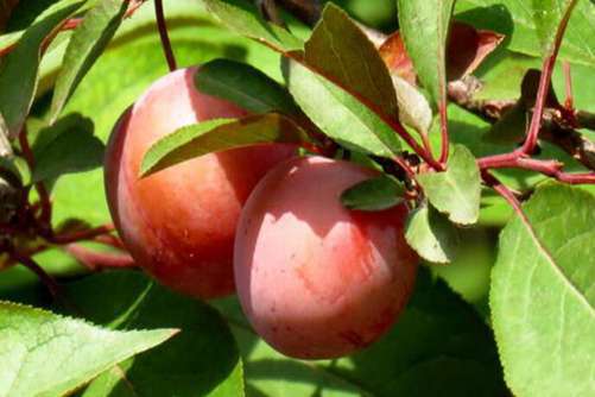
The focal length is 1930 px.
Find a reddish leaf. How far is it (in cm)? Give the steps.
Location: (456, 51)
Endpoints: (385, 61), (501, 41)
Apparent size = sqrt((501 - 385)^2 + (61 - 41)^2) = 118 px
Physical size: about 2.6 cm
Depth = focal length * physical size / apparent size = 1930 * 2.6 / 118 = 42.5 cm
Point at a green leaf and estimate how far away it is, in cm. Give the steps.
Location: (220, 139)
Endpoints: (143, 158), (295, 124)
Apparent size = sqrt((295 - 143)^2 + (158 - 124)^2) = 156 px
Physical size: about 3.2 cm
Depth = focal length * physical size / apparent size = 1930 * 3.2 / 156 = 39.6 cm
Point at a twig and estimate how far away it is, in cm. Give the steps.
Location: (39, 184)
Endpoints: (21, 130), (46, 232)
Apparent size = sqrt((46 - 21)^2 + (232 - 130)^2) = 105 px
Physical size: about 2.7 cm
Depth = focal length * physical size / apparent size = 1930 * 2.7 / 105 = 49.6 cm
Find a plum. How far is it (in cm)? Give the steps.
Location: (183, 191)
Endpoints: (171, 73), (195, 296)
Apparent size = sqrt((195 - 171)^2 + (296 - 73)^2) = 224 px
Physical size: about 4.9 cm
Depth = focal length * physical size / apparent size = 1930 * 4.9 / 224 = 42.2 cm
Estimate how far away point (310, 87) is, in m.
0.41
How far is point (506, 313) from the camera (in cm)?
39.5
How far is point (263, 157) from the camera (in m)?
0.42
